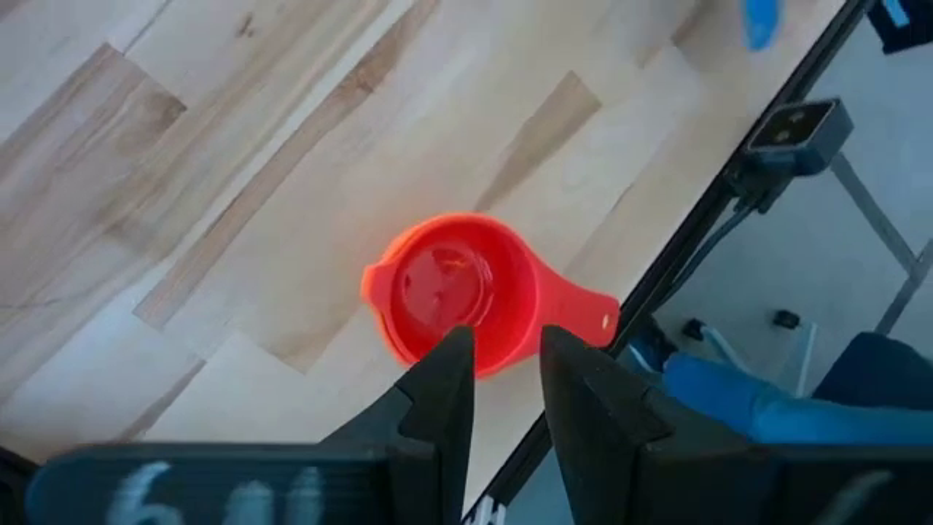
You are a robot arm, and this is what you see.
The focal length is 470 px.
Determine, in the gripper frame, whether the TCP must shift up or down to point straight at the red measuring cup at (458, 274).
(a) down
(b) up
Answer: (a) down
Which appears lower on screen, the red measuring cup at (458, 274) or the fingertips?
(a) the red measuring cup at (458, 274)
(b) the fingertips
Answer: (b) the fingertips
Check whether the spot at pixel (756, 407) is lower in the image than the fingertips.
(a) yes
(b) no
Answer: (a) yes
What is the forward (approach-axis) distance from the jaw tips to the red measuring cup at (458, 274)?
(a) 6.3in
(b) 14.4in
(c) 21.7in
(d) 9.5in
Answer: (a) 6.3in
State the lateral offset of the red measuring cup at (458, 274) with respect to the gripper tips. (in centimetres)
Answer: Left 1.7cm.
